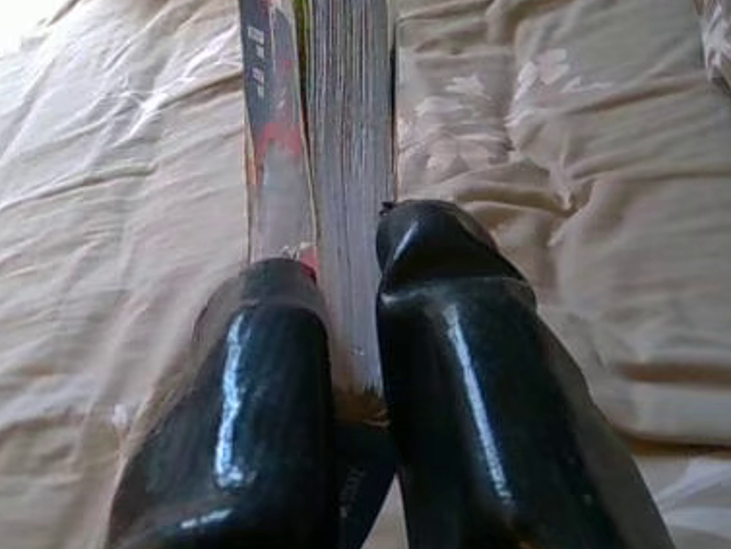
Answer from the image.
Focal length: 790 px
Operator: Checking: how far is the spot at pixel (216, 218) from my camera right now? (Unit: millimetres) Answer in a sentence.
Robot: The z-distance from the camera to the spot at pixel (216, 218) is 534 mm.
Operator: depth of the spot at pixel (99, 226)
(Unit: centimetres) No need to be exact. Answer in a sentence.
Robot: The z-distance from the camera to the spot at pixel (99, 226) is 57 cm.
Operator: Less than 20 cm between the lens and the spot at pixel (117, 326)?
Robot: No.
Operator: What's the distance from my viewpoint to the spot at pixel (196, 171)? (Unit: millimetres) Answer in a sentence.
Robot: The range from the camera to the spot at pixel (196, 171) is 579 mm.
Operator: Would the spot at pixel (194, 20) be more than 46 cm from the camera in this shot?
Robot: Yes.
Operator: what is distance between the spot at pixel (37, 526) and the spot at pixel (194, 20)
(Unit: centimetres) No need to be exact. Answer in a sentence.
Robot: From the spot at pixel (37, 526) to the spot at pixel (194, 20) it is 51 cm.
